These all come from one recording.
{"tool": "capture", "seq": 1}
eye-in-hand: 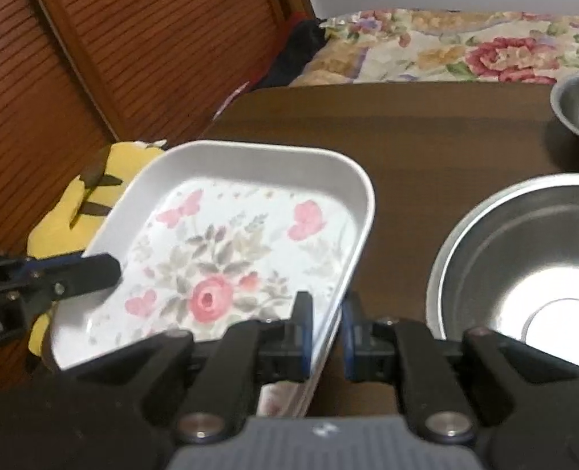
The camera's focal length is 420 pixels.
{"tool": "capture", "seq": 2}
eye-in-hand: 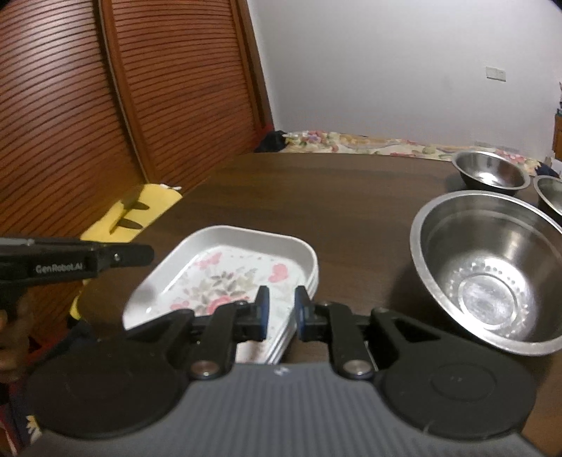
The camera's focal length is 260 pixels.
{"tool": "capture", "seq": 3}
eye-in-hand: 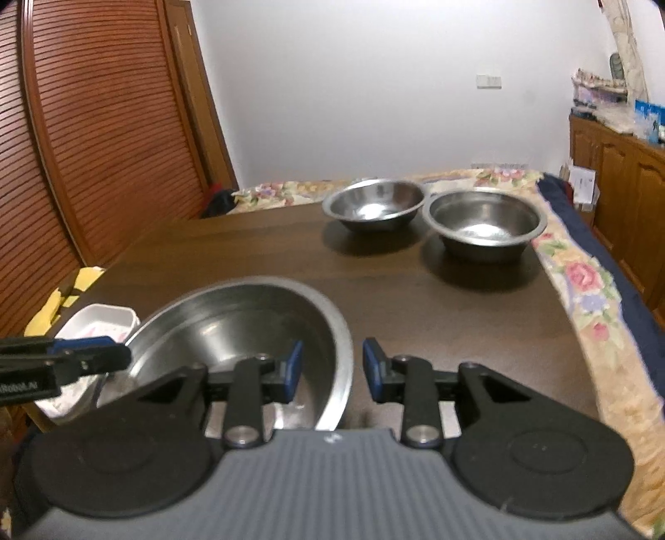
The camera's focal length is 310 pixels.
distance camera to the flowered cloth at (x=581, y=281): 550 millimetres
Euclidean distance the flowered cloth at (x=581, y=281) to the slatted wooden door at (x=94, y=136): 1461 millimetres
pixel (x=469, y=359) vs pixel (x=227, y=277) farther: pixel (x=227, y=277)
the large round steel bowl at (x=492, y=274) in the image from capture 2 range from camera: 182 millimetres
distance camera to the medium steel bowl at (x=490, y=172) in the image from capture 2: 299 millimetres
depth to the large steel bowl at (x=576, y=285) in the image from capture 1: 222 millimetres
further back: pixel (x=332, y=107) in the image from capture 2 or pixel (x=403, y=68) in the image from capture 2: pixel (x=332, y=107) in the image from capture 2
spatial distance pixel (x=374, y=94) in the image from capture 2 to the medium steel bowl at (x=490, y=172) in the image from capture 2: 1761 millimetres
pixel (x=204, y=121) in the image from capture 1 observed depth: 1081 millimetres
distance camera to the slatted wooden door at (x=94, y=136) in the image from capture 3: 713 millimetres
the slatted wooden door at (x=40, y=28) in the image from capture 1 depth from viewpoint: 684 millimetres
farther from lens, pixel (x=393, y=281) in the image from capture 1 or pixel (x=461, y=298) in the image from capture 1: pixel (x=393, y=281) in the image from capture 1
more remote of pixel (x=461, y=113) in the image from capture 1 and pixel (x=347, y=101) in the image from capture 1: pixel (x=347, y=101) in the image from capture 1
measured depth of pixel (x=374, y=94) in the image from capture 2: 1720 millimetres
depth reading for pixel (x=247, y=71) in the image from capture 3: 1814 millimetres
